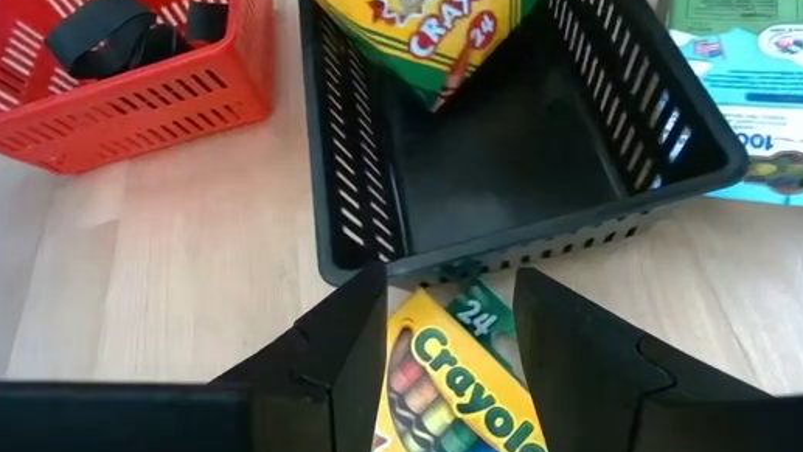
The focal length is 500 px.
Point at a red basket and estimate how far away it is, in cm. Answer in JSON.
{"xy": [70, 125], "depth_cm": 22.3}
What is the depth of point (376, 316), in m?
0.084
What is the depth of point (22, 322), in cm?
23.3
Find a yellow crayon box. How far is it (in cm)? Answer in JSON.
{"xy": [455, 421], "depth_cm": 14.5}
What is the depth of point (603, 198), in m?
0.187
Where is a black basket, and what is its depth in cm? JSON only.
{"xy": [580, 137], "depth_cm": 20.2}
